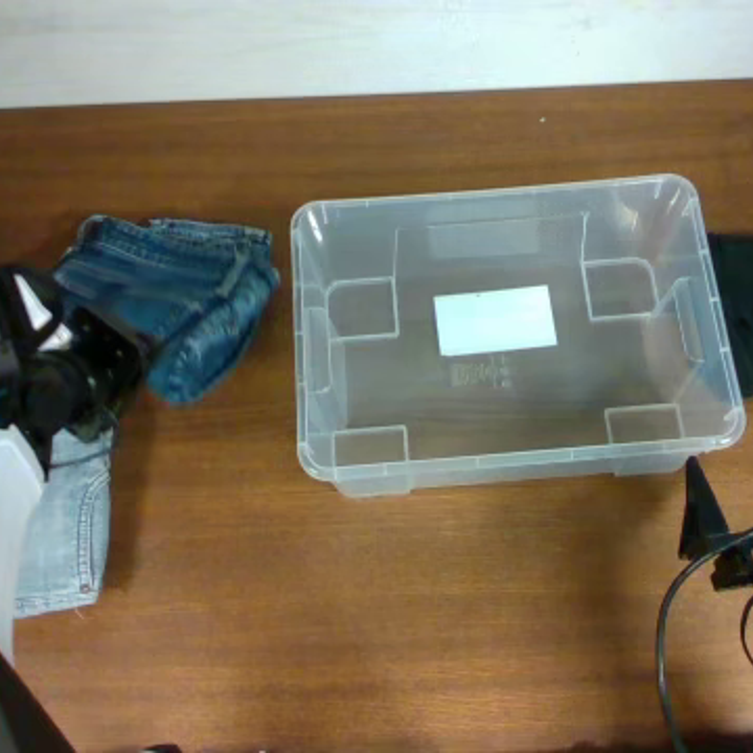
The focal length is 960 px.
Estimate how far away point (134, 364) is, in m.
0.744
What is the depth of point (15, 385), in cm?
59.0
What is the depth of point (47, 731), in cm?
45.5
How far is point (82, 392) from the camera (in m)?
0.710
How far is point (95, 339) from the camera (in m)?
0.746
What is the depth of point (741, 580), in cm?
72.8
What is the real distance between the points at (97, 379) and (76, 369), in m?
0.021
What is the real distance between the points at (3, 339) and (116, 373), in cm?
11.9
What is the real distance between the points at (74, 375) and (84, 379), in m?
0.010
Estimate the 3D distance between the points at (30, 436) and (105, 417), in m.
0.173
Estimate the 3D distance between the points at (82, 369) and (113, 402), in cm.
4.9
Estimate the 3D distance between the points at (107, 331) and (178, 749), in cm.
32.2
